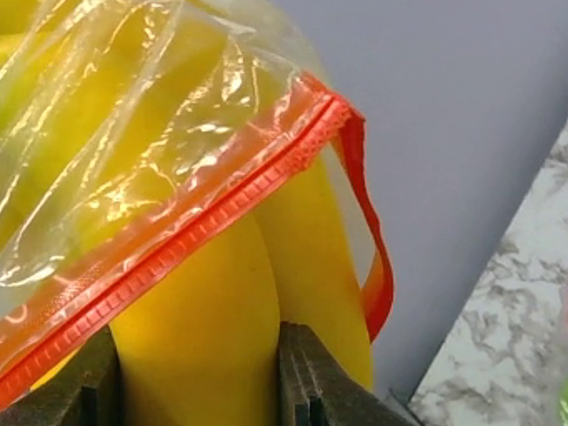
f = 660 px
Question: Tell me if the spot at (527, 14) is farther away than the spot at (340, 353). (yes/no)
Answer: yes

Question: what depth is the spot at (172, 45) at
Don't use digits.
Answer: thirteen centimetres

Question: Give me the direct distance from the spot at (527, 14) to the spot at (307, 99). Don't use digits.
Answer: seventy-five centimetres

Question: the depth at the spot at (40, 145)? Don't use digits.
Answer: thirteen centimetres

